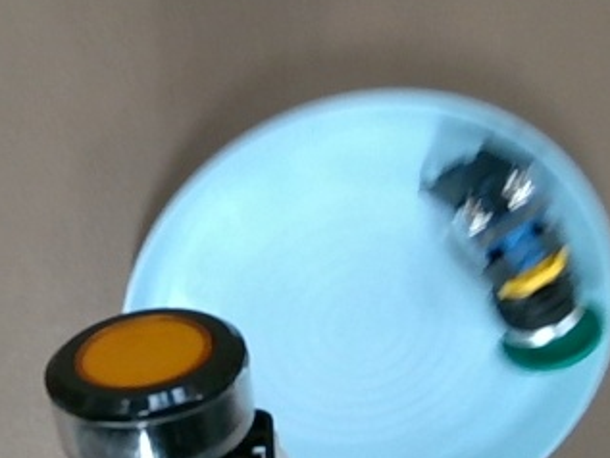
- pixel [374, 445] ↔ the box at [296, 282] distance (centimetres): no box in view
